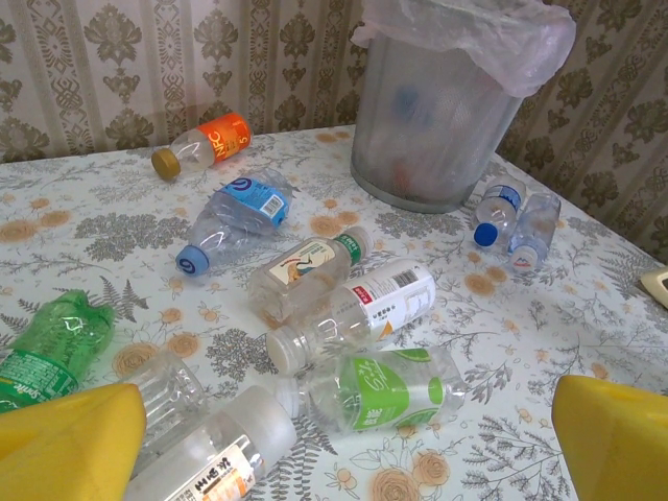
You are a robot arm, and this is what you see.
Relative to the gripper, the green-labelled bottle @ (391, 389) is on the right.
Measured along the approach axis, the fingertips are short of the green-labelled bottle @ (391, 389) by 7.0 inches.
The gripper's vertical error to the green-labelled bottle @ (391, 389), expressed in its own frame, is 6.8 inches down.
